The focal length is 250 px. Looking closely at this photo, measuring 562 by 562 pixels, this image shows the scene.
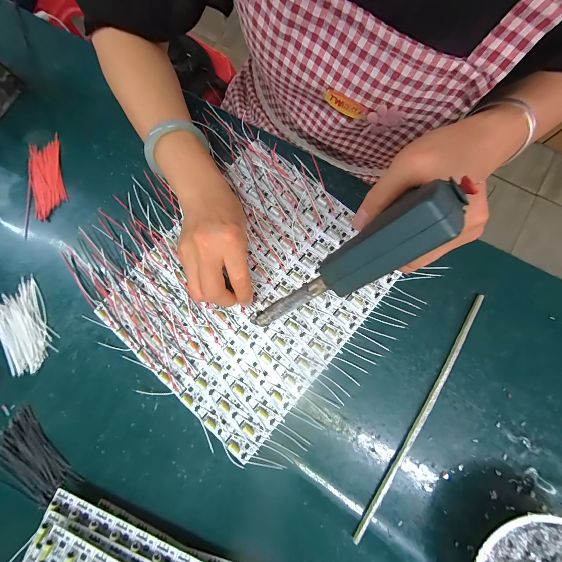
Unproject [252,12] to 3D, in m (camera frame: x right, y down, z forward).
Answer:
(-0.022, -0.211, 0.197)

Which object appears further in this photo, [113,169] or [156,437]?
[113,169]

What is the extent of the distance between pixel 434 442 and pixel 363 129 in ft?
1.08

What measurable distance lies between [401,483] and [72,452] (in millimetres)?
349

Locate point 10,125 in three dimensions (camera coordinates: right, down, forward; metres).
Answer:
(-0.366, -0.211, 0.340)

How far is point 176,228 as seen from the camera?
1.008 feet

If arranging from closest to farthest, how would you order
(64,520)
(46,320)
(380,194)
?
1. (380,194)
2. (64,520)
3. (46,320)

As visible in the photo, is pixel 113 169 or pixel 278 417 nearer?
pixel 278 417

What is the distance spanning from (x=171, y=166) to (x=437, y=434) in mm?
397

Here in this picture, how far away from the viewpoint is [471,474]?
25.3cm

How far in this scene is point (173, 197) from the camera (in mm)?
309

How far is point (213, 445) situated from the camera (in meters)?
0.26

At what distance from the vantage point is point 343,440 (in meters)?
0.26

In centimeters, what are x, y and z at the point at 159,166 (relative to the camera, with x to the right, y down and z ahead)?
(-13.1, -12.4, 27.1)

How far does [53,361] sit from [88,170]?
0.778 feet

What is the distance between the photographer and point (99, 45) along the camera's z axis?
26.6 centimetres

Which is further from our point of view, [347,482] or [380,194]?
[347,482]

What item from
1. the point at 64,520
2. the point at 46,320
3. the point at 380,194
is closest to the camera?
the point at 380,194

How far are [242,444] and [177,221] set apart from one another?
263mm

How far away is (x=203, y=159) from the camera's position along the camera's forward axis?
0.859 ft

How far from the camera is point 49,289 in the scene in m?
0.30

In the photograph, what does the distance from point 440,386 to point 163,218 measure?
1.195 feet

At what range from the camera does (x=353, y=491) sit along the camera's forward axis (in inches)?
10.05
